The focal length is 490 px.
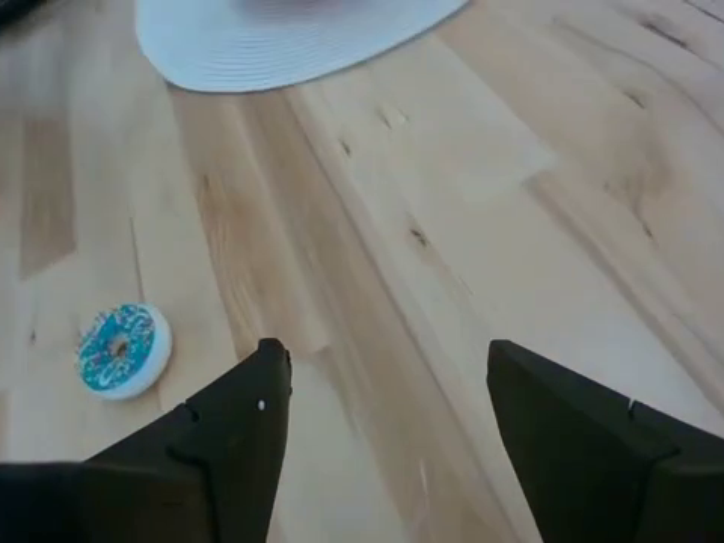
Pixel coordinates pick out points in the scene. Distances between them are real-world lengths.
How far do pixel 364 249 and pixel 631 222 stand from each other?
0.371ft

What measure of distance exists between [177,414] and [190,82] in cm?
33.6

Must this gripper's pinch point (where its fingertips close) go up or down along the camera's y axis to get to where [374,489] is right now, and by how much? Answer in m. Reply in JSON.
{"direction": "down", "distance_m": 0.061}

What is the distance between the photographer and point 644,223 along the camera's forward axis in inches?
7.86

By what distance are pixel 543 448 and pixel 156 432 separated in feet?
0.20

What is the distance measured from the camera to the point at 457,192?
235 millimetres

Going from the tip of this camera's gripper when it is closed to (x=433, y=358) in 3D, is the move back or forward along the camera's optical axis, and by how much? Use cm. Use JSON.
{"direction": "forward", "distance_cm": 9.0}

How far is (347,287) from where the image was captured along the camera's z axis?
0.23 metres

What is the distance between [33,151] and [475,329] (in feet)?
1.24

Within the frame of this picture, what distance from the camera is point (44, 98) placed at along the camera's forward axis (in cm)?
41.9

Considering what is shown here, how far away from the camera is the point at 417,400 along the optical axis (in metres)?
0.19

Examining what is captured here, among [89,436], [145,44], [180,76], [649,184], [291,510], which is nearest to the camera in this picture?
[291,510]

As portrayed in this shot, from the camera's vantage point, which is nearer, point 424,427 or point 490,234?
point 424,427

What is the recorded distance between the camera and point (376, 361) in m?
0.21

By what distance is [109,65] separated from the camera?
0.41 m

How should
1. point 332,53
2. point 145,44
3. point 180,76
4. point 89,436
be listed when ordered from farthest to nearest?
point 145,44
point 180,76
point 332,53
point 89,436

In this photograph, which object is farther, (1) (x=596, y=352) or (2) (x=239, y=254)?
(2) (x=239, y=254)

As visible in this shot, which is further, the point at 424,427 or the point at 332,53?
the point at 332,53

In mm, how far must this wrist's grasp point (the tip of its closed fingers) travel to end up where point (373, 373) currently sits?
98

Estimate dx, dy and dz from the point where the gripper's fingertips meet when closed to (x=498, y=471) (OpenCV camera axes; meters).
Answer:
(0.041, 0.050, 0.063)

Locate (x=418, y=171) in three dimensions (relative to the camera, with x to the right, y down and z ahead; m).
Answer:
(0.028, -0.050, 0.249)

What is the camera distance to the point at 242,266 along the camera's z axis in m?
0.26

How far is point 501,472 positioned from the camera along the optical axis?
0.563ft

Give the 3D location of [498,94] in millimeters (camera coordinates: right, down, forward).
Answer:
(70, -91, 257)

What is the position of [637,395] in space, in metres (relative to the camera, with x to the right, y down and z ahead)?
(0.094, 0.043, 0.171)

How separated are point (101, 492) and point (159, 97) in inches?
14.89

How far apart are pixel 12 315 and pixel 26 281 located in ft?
0.08
